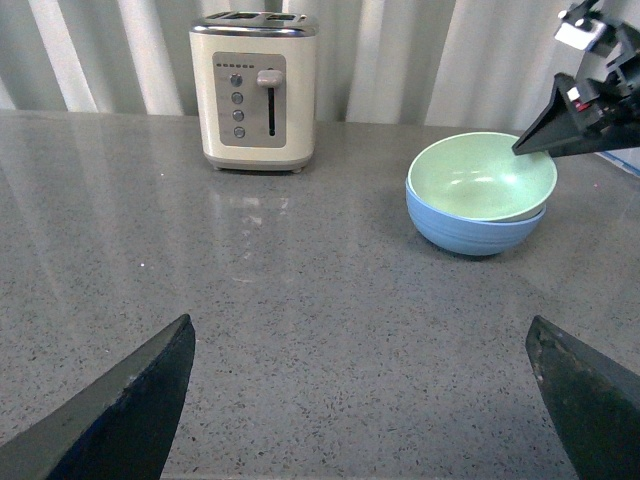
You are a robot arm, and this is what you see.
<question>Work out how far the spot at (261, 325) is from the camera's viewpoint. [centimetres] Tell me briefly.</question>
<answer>It's 30.5 centimetres away.</answer>
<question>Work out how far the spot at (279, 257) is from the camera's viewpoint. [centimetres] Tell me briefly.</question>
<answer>It's 38.2 centimetres away.</answer>
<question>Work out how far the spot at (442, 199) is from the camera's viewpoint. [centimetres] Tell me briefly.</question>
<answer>It's 44.1 centimetres away.</answer>
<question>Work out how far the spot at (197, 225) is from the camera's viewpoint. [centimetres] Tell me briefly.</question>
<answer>It's 42.6 centimetres away.</answer>
